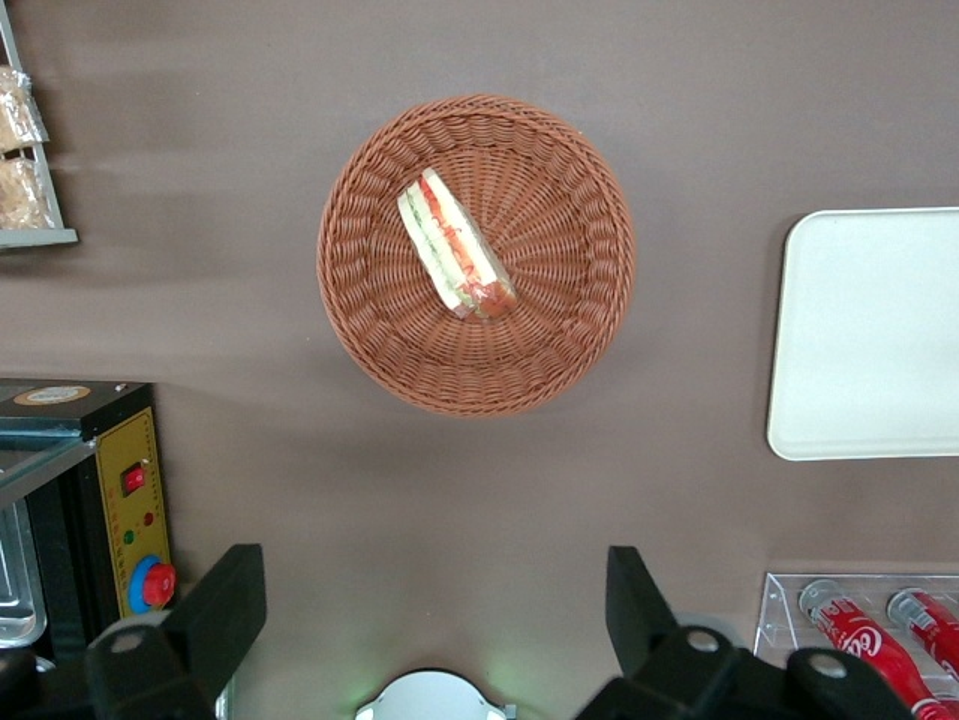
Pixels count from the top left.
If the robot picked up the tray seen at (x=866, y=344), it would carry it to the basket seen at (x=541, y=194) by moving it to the left in the frame.
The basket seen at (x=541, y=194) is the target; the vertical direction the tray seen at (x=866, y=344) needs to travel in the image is up.
